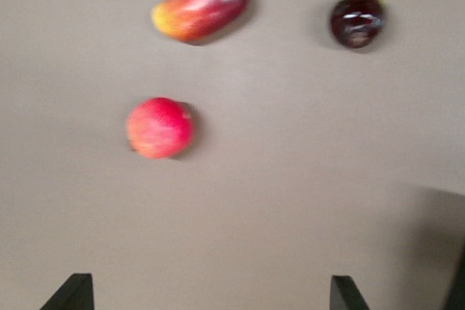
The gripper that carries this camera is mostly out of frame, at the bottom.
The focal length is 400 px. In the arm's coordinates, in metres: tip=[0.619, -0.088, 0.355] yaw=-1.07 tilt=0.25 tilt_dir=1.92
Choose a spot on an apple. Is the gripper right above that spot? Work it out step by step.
Apple: at (158, 124)
Where the gripper would land: (298, 177)
Error right in the picture ≈ -0.159 m
Error up in the picture ≈ 0.072 m
Picture right, in the arm's axes = (cos(yaw), sin(yaw)) = (cos(-1.07), sin(-1.07)) = (0.480, -0.877)
Picture up, in the arm's axes = (-sin(yaw), cos(yaw)) = (0.877, 0.480)
Move = error right · picture right + error up · picture up = -0.159 · (0.480, -0.877) + 0.072 · (0.877, 0.480) = (-0.013, 0.174) m
Target = tip + move = (0.619, -0.088) + (-0.013, 0.174) = (0.606, 0.086) m
Distance to move = √((-0.013)² + 0.174²) = 0.174 m
Lined up (within 0.02 m)? 0.174 ≥ 0.02, so no
